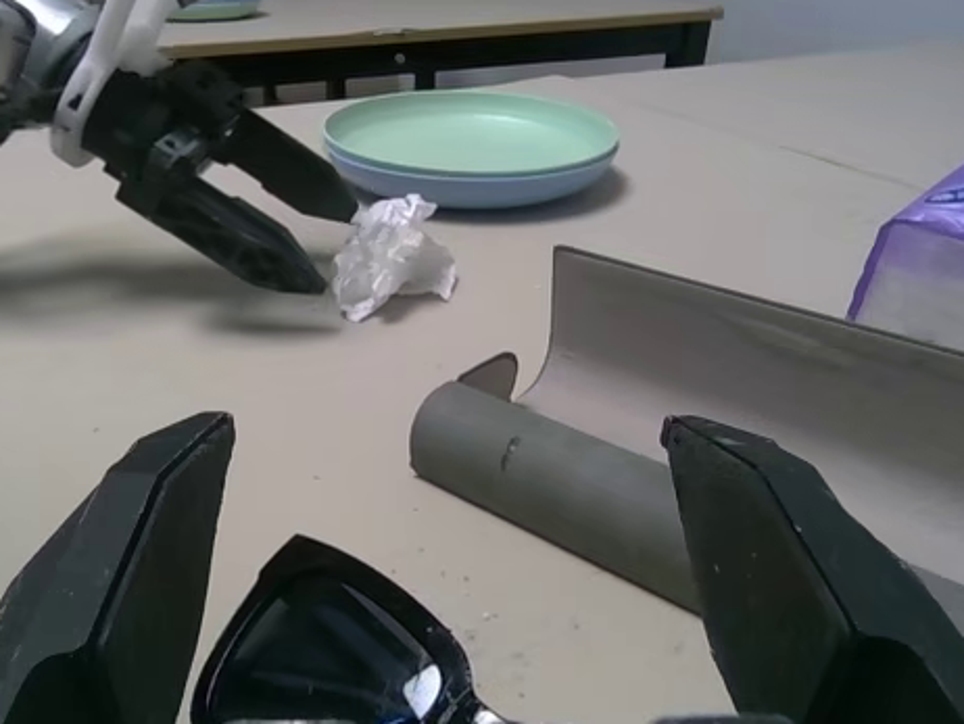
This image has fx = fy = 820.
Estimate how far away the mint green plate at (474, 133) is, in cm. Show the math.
True size ≈ 18.7 cm
Opposite edges: (326, 133), (616, 133)
Apparent size = 616 - 326 = 290 px
Distance from the camera = focal length * true size / apparent size = 820 * 18.7 / 290 = 52.9 cm
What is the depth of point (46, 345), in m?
0.327
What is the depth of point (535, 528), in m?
0.231
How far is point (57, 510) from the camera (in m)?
0.238
